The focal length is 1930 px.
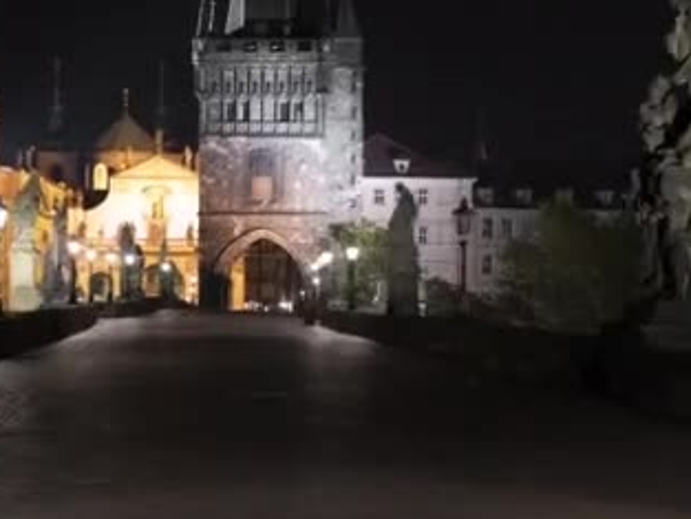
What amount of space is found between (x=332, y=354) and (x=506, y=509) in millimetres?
28653

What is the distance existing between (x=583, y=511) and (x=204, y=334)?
44867 millimetres

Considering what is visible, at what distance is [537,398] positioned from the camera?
84.2 ft

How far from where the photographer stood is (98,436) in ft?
62.2

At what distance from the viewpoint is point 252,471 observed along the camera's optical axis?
15.7m

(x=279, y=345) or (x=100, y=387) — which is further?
(x=279, y=345)

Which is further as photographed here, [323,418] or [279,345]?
[279,345]

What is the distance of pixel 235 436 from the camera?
756 inches

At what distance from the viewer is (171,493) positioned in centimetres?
1413

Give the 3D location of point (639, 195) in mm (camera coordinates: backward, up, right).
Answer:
(-24044, 786, 3604)

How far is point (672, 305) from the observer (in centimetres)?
2296

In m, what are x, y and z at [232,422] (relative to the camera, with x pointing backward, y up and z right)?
(-21.02, -1.78, -1.23)

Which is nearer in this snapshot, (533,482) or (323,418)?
(533,482)

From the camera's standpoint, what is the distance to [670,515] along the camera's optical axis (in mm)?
13198

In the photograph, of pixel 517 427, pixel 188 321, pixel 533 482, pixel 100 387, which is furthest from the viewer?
pixel 188 321

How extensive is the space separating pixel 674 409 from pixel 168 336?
35.1 metres

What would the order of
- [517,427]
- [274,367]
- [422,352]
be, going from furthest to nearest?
[422,352] → [274,367] → [517,427]

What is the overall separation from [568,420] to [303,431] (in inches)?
133

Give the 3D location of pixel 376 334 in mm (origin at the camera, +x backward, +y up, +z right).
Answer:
(-52962, -2056, 843)

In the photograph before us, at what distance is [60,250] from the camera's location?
248ft

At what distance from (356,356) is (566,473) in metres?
24.9

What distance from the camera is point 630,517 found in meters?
13.1

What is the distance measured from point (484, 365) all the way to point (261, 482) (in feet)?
66.2
